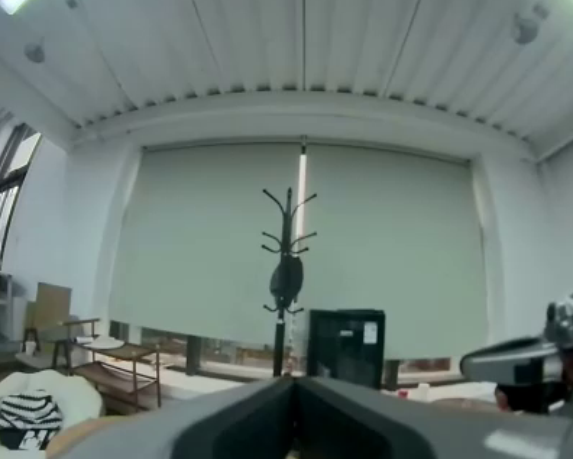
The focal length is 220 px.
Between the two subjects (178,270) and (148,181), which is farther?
(148,181)

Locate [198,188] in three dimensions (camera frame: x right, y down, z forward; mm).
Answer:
(-768, -373, 1875)

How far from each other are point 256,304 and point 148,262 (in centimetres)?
102.1

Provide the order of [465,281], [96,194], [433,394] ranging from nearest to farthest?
1. [433,394]
2. [465,281]
3. [96,194]

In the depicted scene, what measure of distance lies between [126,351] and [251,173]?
5.351 ft

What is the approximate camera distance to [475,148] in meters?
1.750

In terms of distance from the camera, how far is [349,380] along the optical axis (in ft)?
2.796

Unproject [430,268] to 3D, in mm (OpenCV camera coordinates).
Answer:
(1162, 281, 1558)

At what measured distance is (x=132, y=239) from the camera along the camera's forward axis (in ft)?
5.742

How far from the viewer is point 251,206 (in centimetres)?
179.4

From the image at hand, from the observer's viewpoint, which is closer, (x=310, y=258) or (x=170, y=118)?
(x=310, y=258)

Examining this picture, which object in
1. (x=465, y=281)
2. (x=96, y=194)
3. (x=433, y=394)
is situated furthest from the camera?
(x=96, y=194)

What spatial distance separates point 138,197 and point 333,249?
1.863 meters

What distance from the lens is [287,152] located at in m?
1.957

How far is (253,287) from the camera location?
157.5cm

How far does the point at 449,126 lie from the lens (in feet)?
5.446

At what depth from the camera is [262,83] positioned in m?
1.775

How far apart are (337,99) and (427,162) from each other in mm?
1015

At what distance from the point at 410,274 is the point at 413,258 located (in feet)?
0.439

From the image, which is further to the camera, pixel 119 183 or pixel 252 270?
pixel 119 183

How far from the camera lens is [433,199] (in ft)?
5.773

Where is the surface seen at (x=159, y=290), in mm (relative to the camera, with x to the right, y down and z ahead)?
(-1044, 471, 1591)

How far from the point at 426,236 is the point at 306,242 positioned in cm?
100.9
